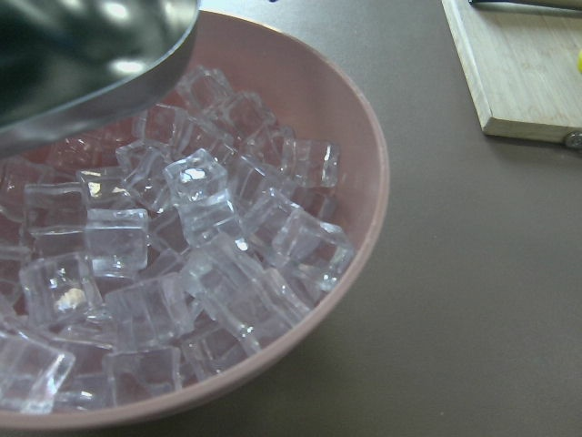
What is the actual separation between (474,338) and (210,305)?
14.9cm

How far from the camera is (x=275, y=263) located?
168mm

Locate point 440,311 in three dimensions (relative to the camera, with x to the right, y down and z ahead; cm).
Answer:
(8.3, 5.0, 23.5)

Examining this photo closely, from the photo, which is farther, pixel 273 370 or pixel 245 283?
pixel 273 370

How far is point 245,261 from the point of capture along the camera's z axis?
0.17 m

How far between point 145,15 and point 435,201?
0.670 ft

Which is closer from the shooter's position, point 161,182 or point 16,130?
point 16,130

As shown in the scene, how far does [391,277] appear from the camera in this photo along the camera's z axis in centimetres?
24.6

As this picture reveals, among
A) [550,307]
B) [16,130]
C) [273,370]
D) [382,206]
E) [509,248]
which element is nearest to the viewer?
[16,130]

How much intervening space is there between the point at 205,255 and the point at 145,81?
0.07 metres

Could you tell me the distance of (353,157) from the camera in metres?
0.19

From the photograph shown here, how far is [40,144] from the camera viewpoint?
11.2 cm

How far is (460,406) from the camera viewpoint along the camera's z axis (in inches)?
8.11

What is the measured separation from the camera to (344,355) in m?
0.22

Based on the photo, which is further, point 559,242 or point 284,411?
point 559,242

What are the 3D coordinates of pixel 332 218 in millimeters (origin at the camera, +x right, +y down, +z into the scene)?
(19, -1, 197)

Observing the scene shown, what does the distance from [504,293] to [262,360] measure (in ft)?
0.60

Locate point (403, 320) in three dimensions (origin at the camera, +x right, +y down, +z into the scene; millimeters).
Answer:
(61, 54, 231)

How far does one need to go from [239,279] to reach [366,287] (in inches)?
4.04

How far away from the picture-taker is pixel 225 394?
202 mm

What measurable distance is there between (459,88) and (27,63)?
31.6cm

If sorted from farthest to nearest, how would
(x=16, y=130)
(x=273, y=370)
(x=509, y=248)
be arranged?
(x=509, y=248) → (x=273, y=370) → (x=16, y=130)

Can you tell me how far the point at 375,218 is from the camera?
0.478 ft
